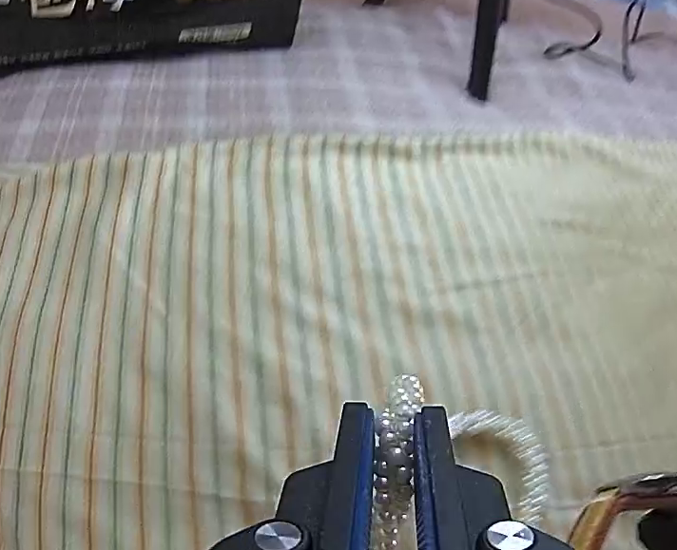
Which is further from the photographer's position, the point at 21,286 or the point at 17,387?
the point at 21,286

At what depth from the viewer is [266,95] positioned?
33.6 centimetres

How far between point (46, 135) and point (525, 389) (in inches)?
10.82

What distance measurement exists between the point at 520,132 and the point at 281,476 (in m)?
0.254

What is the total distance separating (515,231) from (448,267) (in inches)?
1.90

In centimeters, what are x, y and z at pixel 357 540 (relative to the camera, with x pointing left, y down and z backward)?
(-0.2, 3.7, -7.7)

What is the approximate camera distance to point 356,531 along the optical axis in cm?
7.9

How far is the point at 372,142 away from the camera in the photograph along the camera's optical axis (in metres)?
0.310

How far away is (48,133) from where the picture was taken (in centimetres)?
28.9

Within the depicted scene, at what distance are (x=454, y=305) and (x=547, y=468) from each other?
0.083 metres

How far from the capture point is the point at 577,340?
0.834 ft

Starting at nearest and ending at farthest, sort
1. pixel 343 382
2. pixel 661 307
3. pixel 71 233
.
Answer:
pixel 343 382, pixel 71 233, pixel 661 307

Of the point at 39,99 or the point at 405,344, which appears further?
the point at 39,99

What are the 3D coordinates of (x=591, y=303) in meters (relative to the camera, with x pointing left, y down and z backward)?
(-0.124, 0.014, -0.269)

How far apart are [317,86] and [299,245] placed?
132 millimetres

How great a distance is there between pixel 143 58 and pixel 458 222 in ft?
0.742

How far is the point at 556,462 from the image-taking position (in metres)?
0.215

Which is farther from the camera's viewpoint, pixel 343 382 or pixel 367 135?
pixel 367 135

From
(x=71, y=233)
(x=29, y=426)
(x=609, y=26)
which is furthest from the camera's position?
(x=609, y=26)

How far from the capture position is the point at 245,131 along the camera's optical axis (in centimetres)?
31.0

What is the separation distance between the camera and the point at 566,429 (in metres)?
0.225

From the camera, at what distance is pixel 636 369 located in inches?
9.73

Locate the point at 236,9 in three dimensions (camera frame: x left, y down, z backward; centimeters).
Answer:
(6.7, -16.7, -34.1)
